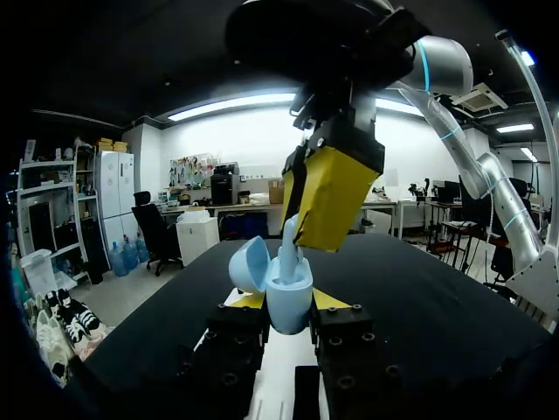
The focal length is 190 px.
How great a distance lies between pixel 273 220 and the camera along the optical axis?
10.344 feet

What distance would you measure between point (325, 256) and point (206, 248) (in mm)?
1944

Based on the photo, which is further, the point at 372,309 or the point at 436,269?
the point at 436,269

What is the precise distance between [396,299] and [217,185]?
2.750 meters

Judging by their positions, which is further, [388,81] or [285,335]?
[285,335]

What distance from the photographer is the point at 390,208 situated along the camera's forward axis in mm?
2354

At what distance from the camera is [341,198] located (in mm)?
65

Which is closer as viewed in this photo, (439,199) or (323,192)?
(323,192)

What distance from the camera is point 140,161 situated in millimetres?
2428

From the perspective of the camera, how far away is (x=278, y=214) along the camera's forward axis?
3108 millimetres

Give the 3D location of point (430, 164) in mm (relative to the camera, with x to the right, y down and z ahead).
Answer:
(2817, -1132, 2873)

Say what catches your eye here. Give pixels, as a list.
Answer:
- earbud (286,257)

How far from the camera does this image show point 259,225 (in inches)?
116.26

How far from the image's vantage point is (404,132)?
283.0cm

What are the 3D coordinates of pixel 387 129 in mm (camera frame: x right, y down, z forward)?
(1791, -1703, 2844)

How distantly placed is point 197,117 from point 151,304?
12.470ft

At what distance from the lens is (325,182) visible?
2.45 inches

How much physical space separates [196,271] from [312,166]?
0.457 m
